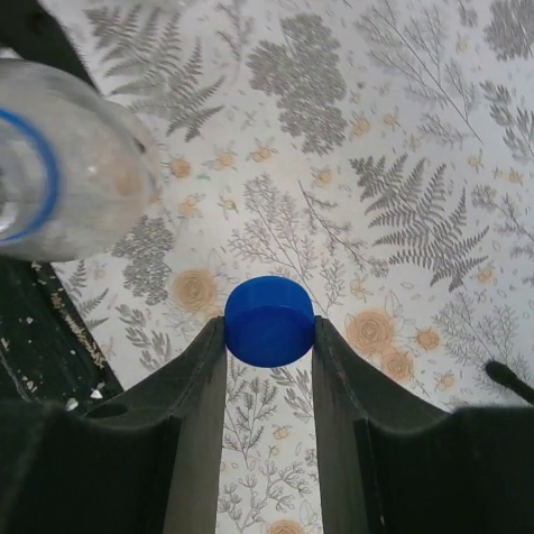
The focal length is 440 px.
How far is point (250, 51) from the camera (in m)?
0.410
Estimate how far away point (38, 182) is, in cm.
9.9
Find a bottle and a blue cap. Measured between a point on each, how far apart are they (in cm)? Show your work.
Bottle: pixel (33, 174), depth ≈ 9.8 cm
Blue cap: pixel (269, 309), depth ≈ 13.3 cm
Gap across the image ≈ 6.2 cm
Depth gap = 13.3 - 9.8 = 3.5 cm
Distance = √(gap across the image² + depth gap²) = √(6.2² + 3.5²) = 7.1 cm
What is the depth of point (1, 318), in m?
0.427
